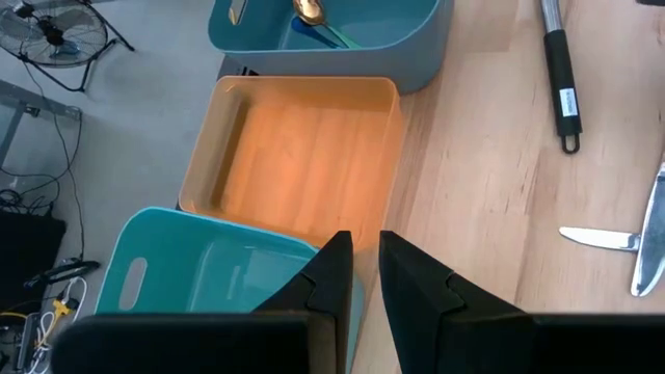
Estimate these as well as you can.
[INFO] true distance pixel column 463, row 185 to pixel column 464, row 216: 3 centimetres.
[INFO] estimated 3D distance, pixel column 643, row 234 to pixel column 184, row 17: 246 centimetres.
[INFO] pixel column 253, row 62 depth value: 39 centimetres.
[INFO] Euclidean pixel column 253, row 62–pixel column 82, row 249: 213 centimetres.
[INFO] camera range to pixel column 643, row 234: 28 centimetres.
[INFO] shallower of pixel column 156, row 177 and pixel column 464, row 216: Pixel column 464, row 216.
